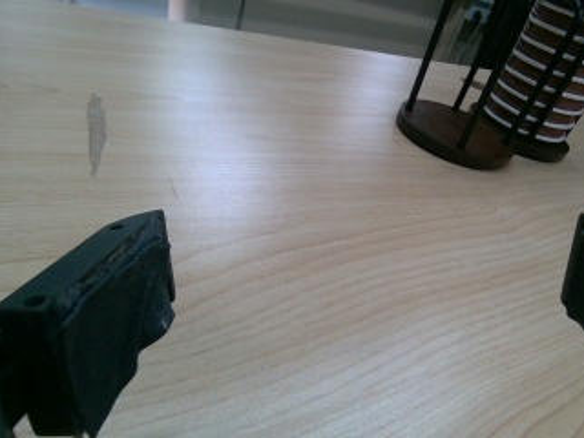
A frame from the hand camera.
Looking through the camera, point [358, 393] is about 13.4cm away.
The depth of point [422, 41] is 179.8cm.
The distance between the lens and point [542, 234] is 24.9cm.
